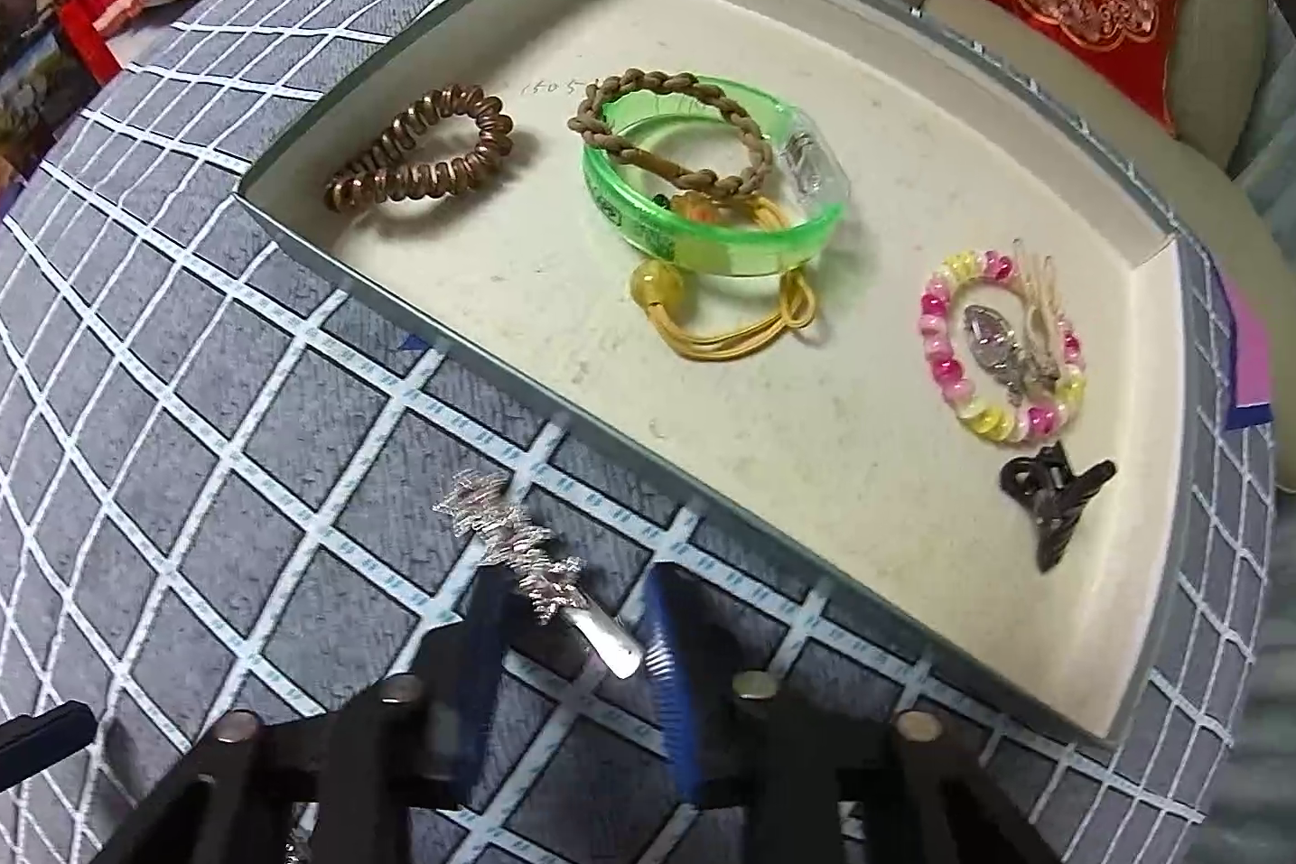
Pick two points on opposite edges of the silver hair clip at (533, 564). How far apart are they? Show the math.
True size ≈ 6.2 cm
Edges: (452, 481), (636, 669)
Size in the image = sqrt((636 - 452)^2 + (669 - 481)^2) = 263 px
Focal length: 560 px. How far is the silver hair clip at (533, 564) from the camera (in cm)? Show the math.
Depth = focal length * true size / size in the image = 560 * 6.2 / 263 = 13.2 cm
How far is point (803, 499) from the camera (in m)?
0.126
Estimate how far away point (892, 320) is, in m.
0.136
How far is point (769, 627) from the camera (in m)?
0.121
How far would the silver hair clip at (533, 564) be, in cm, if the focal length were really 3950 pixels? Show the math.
Depth = focal length * true size / size in the image = 3950 * 6.2 / 263 = 93.1 cm
